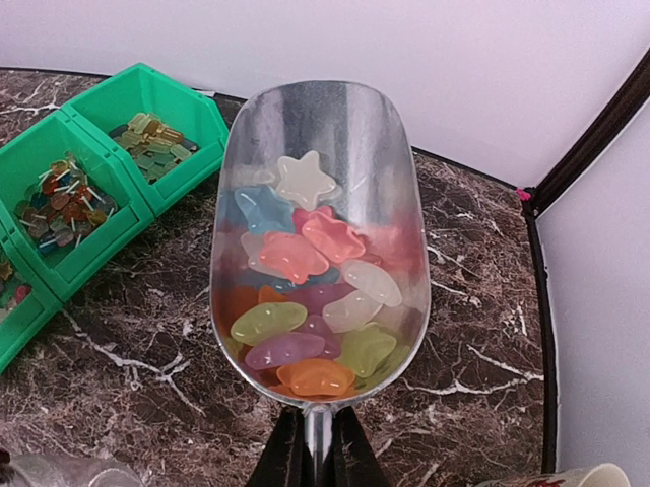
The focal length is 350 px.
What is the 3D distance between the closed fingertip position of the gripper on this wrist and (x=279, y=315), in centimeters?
3.4

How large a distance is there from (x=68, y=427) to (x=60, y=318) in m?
0.103

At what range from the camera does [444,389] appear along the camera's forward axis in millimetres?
302

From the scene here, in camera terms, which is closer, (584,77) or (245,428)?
(245,428)

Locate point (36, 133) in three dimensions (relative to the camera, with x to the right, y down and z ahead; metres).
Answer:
(-0.304, -0.120, 0.280)

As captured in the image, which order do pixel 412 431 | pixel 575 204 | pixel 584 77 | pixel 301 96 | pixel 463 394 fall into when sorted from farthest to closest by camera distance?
pixel 575 204 > pixel 584 77 > pixel 463 394 > pixel 412 431 > pixel 301 96

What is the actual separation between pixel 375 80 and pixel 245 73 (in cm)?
18.7

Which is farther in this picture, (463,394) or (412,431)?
(463,394)

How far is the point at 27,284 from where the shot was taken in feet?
0.841

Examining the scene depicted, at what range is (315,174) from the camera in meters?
0.127

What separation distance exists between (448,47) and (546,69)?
14.0cm

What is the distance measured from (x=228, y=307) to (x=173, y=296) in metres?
0.226

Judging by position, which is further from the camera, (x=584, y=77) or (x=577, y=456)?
(x=584, y=77)

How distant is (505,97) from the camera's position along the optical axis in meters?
0.403

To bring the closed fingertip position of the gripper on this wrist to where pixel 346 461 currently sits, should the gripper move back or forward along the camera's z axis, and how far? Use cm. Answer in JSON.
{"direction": "back", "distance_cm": 2.9}

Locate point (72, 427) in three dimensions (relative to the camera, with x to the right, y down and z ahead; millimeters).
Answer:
(-207, 156, 217)

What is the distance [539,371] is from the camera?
327 mm

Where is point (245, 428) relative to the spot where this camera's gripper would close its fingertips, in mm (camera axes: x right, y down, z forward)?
(-58, 99, 160)

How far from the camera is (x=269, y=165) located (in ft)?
0.409

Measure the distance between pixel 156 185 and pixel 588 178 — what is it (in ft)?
1.913

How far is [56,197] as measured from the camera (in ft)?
1.006

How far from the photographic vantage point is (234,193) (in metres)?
0.119

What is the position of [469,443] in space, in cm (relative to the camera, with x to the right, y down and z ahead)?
(14.8, 19.3, 27.5)

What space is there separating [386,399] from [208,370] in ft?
0.521

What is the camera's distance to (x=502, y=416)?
0.294m

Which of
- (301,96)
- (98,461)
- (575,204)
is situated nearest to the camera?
(301,96)

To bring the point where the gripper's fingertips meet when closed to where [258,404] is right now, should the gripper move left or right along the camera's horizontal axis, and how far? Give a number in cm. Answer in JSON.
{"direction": "left", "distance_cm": 4.8}
